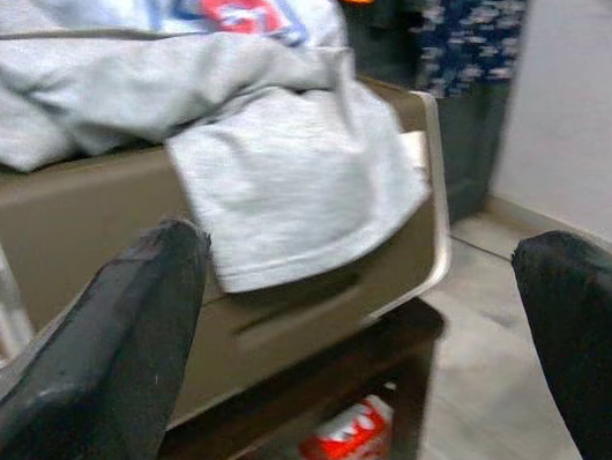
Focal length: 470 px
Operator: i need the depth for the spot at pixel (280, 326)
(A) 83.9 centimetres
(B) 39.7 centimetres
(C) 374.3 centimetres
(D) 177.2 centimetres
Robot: (B) 39.7 centimetres
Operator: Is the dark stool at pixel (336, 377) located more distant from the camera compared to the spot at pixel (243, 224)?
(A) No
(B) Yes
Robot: (B) Yes
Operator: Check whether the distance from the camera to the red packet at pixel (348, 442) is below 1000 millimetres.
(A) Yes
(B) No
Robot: (A) Yes
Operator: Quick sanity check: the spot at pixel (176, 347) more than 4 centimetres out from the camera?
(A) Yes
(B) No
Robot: (A) Yes
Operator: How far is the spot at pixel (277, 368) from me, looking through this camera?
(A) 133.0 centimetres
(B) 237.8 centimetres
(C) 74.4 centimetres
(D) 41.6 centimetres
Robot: (D) 41.6 centimetres
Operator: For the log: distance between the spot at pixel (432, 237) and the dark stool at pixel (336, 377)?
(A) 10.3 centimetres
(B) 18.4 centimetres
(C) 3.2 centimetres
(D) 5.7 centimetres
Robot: (B) 18.4 centimetres
